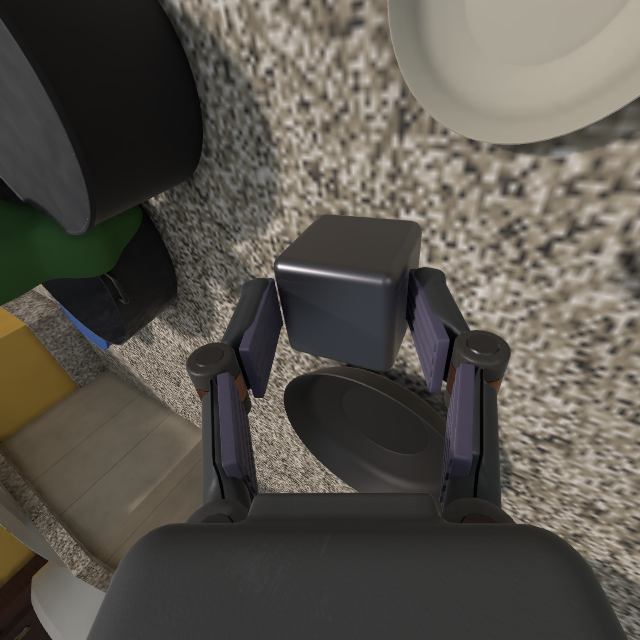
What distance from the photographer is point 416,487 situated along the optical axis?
2.647 feet

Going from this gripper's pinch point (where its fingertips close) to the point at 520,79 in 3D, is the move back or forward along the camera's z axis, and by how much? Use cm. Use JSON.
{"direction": "forward", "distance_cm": 17.9}

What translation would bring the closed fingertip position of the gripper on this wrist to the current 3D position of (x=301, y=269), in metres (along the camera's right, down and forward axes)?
(-0.016, -0.017, -0.009)

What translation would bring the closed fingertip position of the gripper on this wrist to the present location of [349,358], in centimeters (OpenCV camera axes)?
(0.4, 1.9, 1.0)

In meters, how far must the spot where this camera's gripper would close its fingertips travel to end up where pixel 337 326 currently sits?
0.005

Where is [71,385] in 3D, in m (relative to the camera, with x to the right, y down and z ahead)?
(-1.479, 0.390, 2.031)

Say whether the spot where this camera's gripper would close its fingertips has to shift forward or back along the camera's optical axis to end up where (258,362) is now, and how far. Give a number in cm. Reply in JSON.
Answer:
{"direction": "back", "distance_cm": 2.3}

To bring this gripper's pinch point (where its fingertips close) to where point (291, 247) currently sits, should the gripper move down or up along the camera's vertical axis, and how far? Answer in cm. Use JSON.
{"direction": "up", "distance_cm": 2.7}

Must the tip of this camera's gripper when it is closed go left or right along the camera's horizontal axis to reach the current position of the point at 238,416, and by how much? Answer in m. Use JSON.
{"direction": "left", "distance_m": 0.030}

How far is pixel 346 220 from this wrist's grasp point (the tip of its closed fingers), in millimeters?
45

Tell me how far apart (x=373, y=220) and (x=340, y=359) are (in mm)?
62

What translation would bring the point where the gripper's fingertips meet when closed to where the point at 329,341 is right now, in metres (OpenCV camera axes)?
(-0.005, 0.011, 0.008)

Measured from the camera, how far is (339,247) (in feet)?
0.44

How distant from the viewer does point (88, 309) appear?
1107 millimetres

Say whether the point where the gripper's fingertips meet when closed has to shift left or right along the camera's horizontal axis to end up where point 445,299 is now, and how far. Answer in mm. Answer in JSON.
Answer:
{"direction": "right", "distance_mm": 34}

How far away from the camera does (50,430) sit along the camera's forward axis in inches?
72.43

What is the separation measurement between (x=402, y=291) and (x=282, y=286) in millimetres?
47

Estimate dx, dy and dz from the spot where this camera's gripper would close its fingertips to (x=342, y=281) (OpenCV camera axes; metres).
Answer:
(-0.001, -0.012, -0.014)

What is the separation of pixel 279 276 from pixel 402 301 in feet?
0.16

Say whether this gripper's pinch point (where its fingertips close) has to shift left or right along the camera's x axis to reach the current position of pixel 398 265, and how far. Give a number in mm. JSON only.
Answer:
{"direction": "right", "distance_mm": 19}
